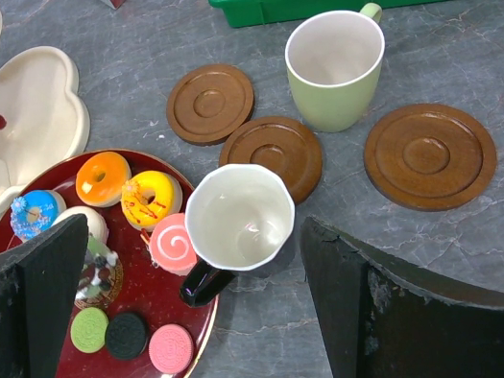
**Question:** To nudge the pale green mug with the gripper, which way should the gripper head, right or left, from the camera's view?
**Answer:** Right

**Question:** A point further along the ray from the pale green mug past the blue donut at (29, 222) lies on which side of the blue donut, left or right?
**Answer:** Left

**Question:** After flipping this image so left swaps with right, is the blue donut on the right or left?
**Answer:** Right

**Question:** In pixel coordinates where y counts downward from the top row, which of the blue donut or the pale green mug has the smaller y value?
**Answer:** The pale green mug

